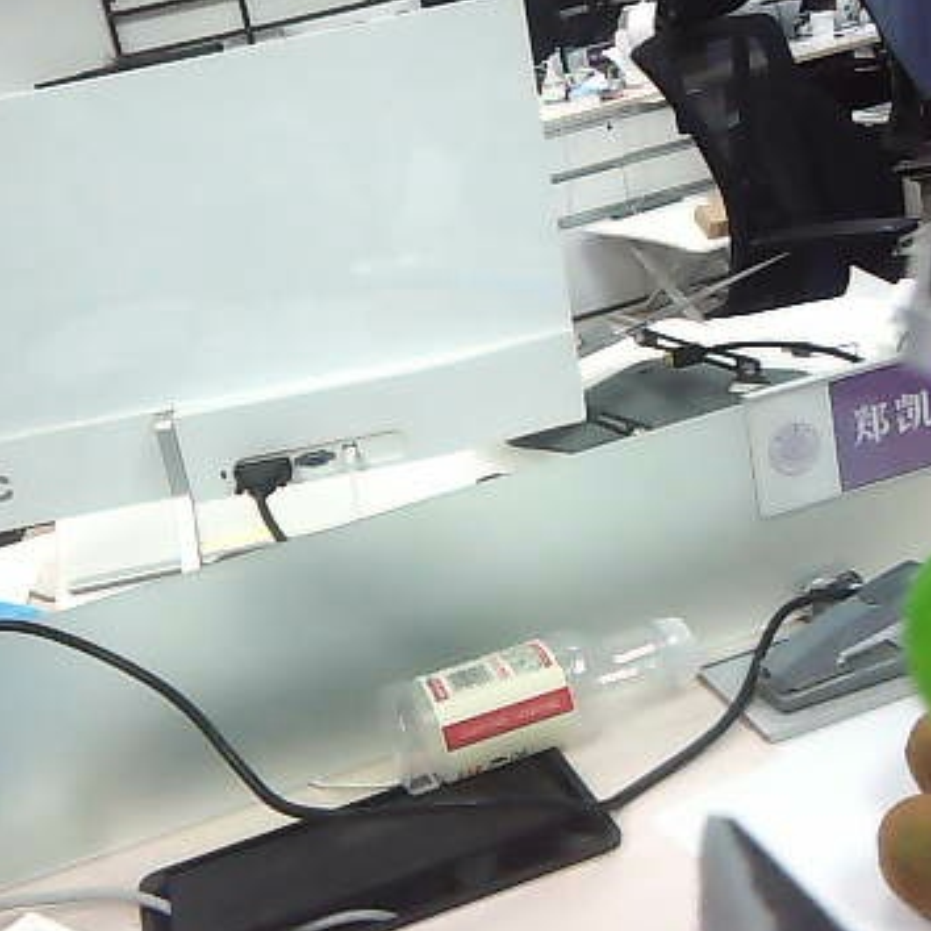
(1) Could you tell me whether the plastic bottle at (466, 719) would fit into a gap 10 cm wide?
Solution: Yes
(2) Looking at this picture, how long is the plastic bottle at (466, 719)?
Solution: Around 20.2 cm
